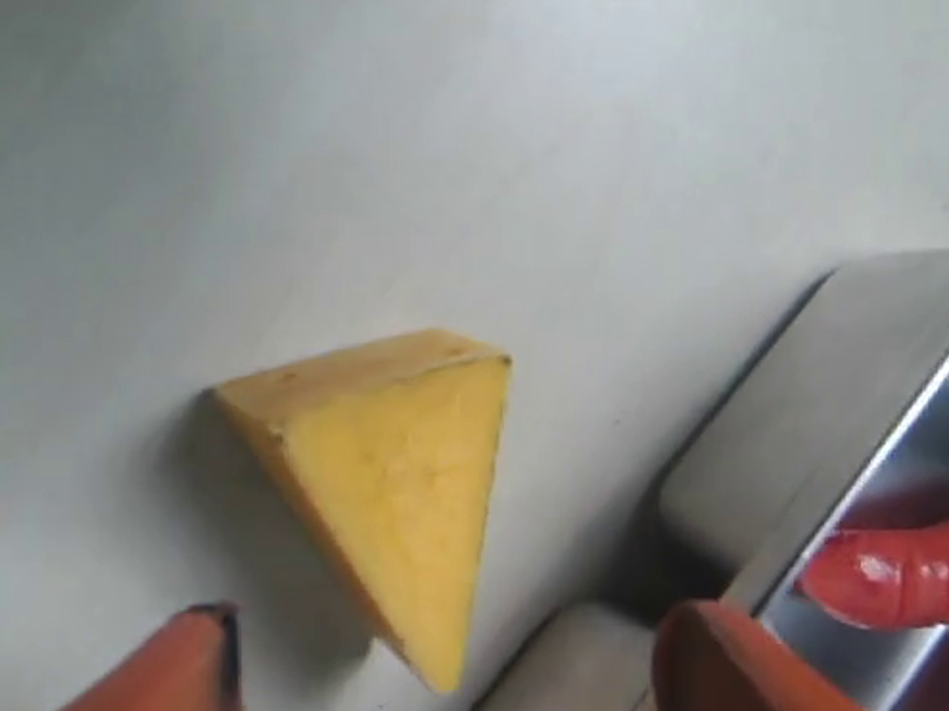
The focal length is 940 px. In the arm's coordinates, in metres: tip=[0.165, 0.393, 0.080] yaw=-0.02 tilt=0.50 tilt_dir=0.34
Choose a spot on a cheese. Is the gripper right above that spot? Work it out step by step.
Cheese: pixel (376, 435)
Going straight down, the gripper lands at: (318, 543)
Error right in the picture ≈ 0.009 m
Error up in the picture ≈ 0.020 m
Picture right, in the arm's axes = (cos(yaw), sin(yaw)) = (cos(-0.02), sin(-0.02)) = (1.000, -0.020)
Picture up, in the arm's axes = (-sin(yaw), cos(yaw)) = (0.020, 1.000)
Move = error right * picture right + error up * picture up = 0.009 * (1.000, -0.020) + 0.020 * (0.020, 1.000) = (0.009, 0.020) m
Goal = tip + move = (0.165, 0.393) + (0.009, 0.020) = (0.174, 0.413) m
Distance to move = sqrt(0.009^2 + 0.020^2) = 0.022 m
Lined up (within 0.02 m)? 0.022 >= 0.02, so no
